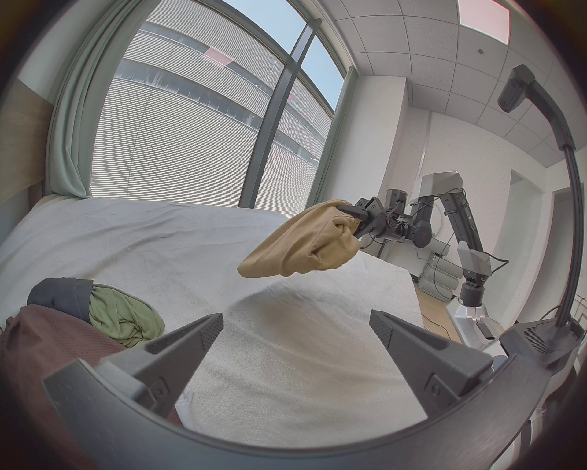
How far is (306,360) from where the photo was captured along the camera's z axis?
0.790 ft

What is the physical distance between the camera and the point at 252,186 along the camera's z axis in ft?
4.84

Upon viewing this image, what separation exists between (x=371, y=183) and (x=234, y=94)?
1.84 m

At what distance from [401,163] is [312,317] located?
293.3 cm

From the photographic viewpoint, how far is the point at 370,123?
5.854ft

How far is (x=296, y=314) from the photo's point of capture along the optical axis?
0.35m

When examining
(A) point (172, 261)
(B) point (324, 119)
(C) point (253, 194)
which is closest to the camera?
(A) point (172, 261)

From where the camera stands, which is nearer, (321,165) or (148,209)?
(148,209)

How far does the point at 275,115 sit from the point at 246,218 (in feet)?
3.46

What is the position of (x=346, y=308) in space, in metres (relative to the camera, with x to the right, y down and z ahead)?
(0.156, 0.215, 0.427)

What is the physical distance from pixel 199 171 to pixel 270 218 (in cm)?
70.0

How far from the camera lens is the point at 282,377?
0.20 meters

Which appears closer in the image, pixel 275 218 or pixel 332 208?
pixel 332 208

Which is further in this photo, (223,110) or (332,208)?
(223,110)

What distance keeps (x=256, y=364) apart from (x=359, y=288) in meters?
0.48

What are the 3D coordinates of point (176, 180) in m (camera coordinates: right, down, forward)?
(-0.865, -0.408, 0.980)

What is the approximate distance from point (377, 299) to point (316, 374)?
408mm

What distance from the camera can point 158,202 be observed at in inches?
30.90

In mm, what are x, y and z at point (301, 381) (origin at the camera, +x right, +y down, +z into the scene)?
(14, 235, 198)

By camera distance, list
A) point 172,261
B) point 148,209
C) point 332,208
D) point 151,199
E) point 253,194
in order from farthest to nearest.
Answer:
point 253,194 > point 151,199 > point 148,209 > point 172,261 > point 332,208

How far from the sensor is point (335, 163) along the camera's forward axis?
210.4 cm

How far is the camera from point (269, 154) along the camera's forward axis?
1429 mm

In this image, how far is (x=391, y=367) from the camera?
244 mm
